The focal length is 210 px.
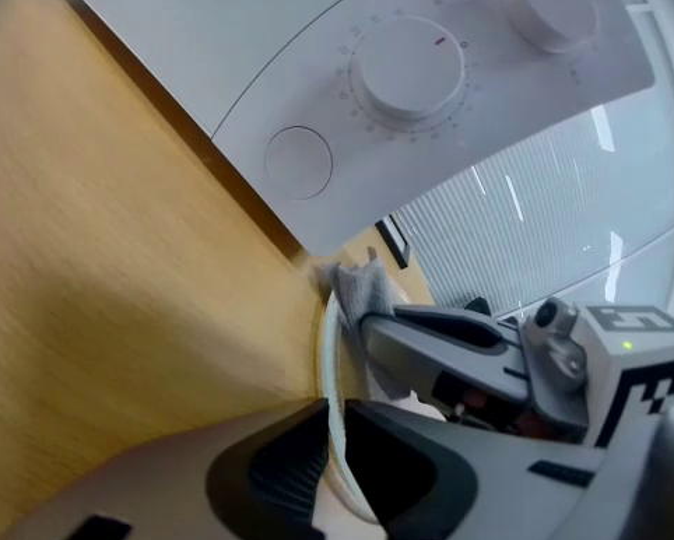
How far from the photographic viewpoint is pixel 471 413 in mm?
80

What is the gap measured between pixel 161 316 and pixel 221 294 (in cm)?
3.0

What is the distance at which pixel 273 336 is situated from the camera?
10.5cm

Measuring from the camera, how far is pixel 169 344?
0.06 m

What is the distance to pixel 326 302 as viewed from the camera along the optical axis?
15.4 centimetres

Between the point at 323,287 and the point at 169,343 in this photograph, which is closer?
the point at 169,343

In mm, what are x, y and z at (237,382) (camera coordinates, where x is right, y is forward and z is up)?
(-44, 78, -48)

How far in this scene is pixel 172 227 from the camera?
8.6cm

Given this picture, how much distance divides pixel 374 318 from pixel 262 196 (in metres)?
0.10

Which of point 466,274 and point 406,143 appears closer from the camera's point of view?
point 406,143

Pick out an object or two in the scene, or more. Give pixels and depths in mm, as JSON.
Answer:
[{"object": "cloth", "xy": [361, 286], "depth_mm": 136}]

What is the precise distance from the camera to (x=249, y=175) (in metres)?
0.11

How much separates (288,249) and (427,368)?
11.6 cm

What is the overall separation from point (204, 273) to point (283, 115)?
0.277 ft

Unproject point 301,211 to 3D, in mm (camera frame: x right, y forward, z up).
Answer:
(-19, 115, 32)

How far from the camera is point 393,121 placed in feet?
0.27

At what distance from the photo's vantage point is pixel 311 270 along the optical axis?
0.520ft

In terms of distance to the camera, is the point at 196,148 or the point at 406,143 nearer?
the point at 406,143
